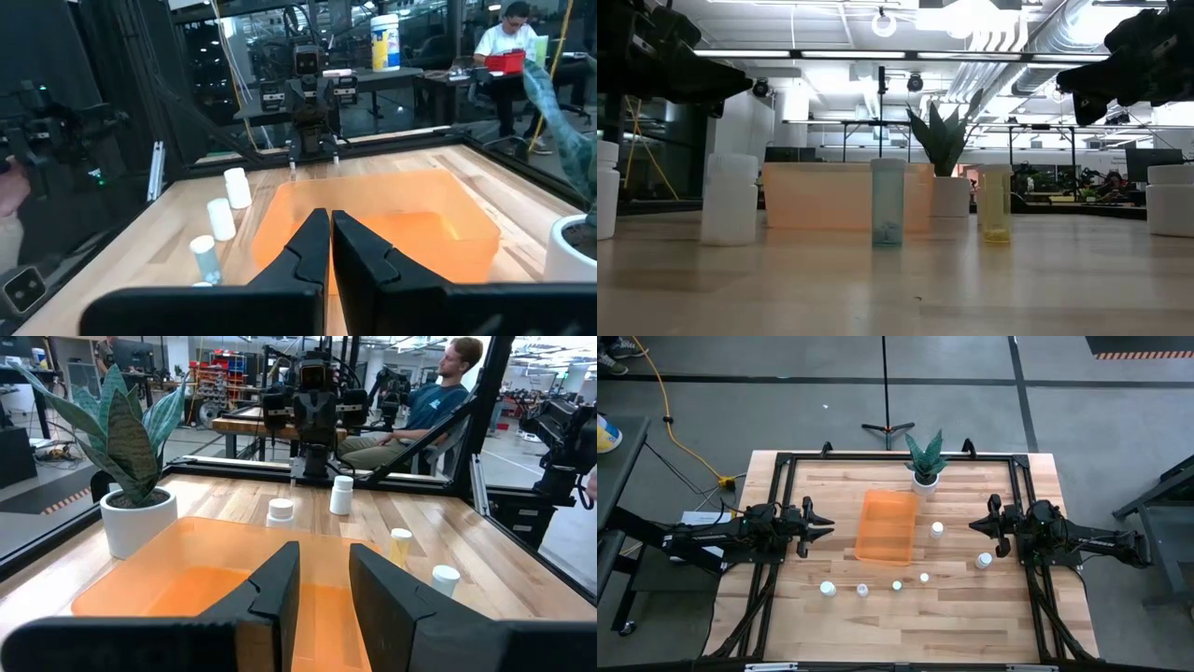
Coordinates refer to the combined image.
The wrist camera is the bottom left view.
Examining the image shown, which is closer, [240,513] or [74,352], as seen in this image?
[240,513]

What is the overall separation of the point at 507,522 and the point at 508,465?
347.4cm

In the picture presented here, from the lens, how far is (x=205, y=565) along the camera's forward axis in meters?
0.407

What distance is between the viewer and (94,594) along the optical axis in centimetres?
25.0

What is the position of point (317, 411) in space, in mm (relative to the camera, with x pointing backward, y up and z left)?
(-521, 164, -29)

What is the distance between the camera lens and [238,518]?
56.1 cm

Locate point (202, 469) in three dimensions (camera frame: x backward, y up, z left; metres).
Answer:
(-0.771, 0.095, 0.250)

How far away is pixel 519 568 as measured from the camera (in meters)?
0.460

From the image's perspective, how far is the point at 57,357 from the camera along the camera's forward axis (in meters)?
3.709

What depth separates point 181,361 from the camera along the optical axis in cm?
417.8

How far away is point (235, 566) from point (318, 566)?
0.112 metres

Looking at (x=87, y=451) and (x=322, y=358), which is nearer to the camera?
(x=87, y=451)

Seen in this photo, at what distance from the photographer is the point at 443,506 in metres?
0.688

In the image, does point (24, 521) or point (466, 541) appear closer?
point (466, 541)

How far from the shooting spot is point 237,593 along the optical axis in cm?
6.9

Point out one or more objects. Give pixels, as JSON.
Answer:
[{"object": "seated person", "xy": [438, 406]}]

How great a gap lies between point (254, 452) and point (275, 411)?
1.682 metres

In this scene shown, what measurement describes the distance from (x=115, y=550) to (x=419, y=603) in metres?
0.444
